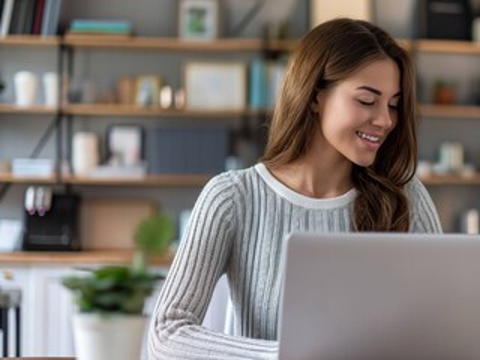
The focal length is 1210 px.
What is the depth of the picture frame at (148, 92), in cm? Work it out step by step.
Edge pixels: (148, 74), (148, 106)
Real span: about 16.2 cm
Apparent span = 106 - 74 = 32 px
Distance = focal length * real span / apparent span = 1210 * 16.2 / 32 = 612.6 cm
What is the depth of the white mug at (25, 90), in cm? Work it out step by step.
Edge pixels: (25, 70), (25, 106)
Real span: about 17.3 cm
Apparent span = 106 - 70 = 36 px
Distance = focal length * real span / apparent span = 1210 * 17.3 / 36 = 581.5 cm
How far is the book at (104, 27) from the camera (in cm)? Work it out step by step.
Edge pixels: (70, 25), (131, 27)
Real span: about 30.2 cm
Apparent span = sqrt((131 - 70)^2 + (27 - 25)^2) = 61 px
Distance = focal length * real span / apparent span = 1210 * 30.2 / 61 = 599.0 cm
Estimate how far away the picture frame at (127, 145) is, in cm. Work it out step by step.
Edge pixels: (124, 124), (124, 166)
Real span: about 21.1 cm
Apparent span = 166 - 124 = 42 px
Distance = focal length * real span / apparent span = 1210 * 21.1 / 42 = 607.9 cm
